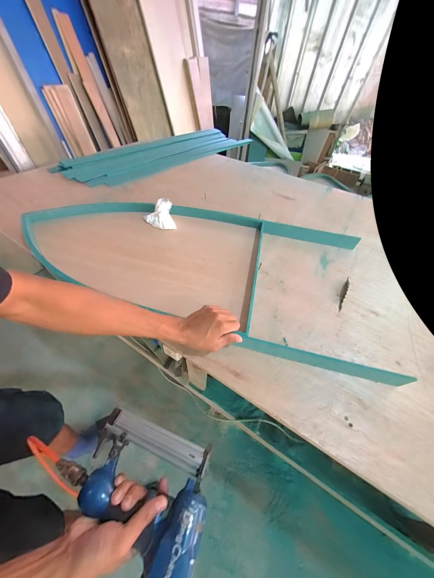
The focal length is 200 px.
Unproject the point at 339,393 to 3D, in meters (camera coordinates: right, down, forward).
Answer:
(0.261, 0.223, 0.418)

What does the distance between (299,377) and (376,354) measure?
21.4cm

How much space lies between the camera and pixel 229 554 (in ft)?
2.528

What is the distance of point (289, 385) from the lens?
41.9 cm

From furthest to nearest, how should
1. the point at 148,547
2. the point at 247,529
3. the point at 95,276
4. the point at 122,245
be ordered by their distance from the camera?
the point at 247,529
the point at 122,245
the point at 95,276
the point at 148,547

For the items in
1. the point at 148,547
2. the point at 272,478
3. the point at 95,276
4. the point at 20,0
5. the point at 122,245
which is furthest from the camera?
the point at 20,0

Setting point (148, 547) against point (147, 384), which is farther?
point (147, 384)

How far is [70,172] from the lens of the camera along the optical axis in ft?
3.161

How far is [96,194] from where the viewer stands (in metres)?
0.901

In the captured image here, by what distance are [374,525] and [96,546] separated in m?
1.184

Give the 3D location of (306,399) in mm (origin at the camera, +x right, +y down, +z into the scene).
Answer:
(185, 229, 405)

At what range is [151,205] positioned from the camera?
0.762 metres

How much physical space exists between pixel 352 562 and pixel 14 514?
117.3 cm

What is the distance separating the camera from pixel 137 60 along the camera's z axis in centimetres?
174.6

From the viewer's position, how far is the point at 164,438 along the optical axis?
363mm

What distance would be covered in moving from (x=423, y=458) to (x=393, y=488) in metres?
0.088

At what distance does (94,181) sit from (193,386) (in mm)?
1104

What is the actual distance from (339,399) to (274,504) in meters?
0.842

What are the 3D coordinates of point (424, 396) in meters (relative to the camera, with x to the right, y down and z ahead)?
(0.450, 0.233, 0.425)

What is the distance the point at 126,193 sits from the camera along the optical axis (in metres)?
0.916

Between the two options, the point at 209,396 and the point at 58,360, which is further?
the point at 58,360

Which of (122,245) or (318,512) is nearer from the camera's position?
(122,245)

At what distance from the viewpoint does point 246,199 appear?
922 mm
